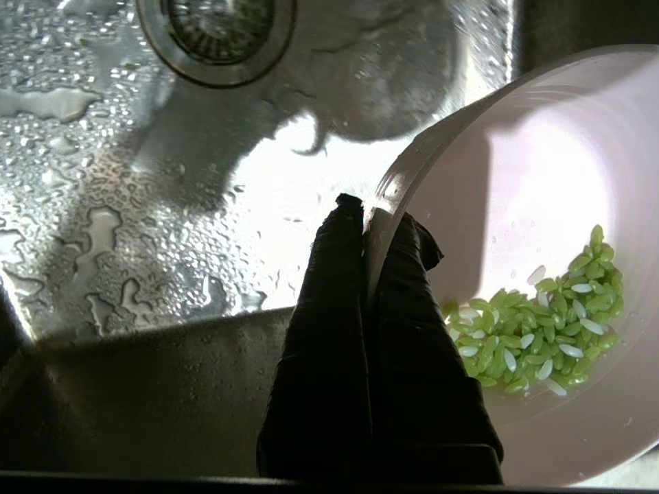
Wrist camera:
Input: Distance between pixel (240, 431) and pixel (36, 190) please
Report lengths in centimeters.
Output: Approx. 26.6 cm
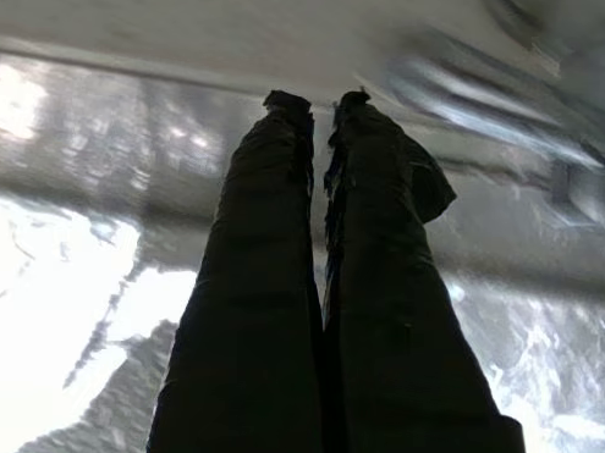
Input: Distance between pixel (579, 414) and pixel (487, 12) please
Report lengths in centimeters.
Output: Approx. 26.2 cm
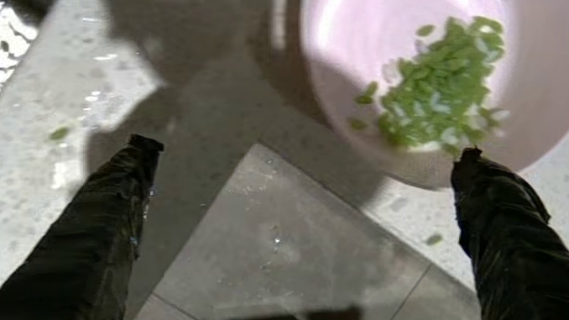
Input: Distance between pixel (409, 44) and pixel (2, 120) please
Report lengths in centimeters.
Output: Approx. 19.2 cm
